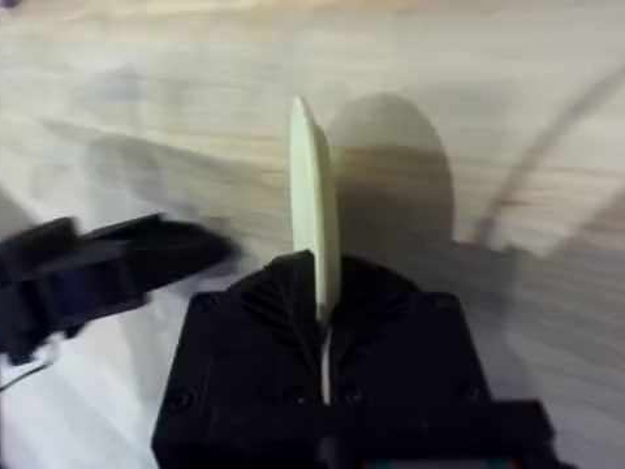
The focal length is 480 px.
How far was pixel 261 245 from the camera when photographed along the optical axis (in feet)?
0.994

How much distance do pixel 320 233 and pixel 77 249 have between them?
0.620 feet

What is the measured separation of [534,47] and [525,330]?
0.117 m

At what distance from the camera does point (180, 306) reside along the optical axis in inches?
14.54

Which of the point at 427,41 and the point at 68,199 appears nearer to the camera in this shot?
the point at 427,41

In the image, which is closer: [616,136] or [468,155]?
[616,136]

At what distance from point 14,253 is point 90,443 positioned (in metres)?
0.331

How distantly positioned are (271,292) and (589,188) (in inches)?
5.02

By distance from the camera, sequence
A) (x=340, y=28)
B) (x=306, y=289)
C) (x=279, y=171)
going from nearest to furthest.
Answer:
(x=306, y=289)
(x=340, y=28)
(x=279, y=171)

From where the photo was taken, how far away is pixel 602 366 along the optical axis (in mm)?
187

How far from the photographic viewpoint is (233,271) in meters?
0.324

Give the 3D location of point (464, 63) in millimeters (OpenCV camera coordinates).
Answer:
(66, -75, 205)

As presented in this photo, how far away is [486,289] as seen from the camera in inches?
8.37

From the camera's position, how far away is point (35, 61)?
1.612ft

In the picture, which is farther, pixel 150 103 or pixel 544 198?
pixel 150 103

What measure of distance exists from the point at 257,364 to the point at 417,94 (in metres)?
0.152

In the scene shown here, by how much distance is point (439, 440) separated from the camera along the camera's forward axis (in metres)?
0.101

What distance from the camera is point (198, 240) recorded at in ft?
0.969

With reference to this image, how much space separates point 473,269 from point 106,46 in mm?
351

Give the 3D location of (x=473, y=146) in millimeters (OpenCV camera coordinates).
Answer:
(71, -39, 208)

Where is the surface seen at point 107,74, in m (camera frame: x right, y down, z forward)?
(-0.172, -0.134, 0.401)

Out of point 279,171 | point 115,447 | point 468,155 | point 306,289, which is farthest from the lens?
point 115,447

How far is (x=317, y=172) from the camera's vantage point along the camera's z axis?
16.6cm
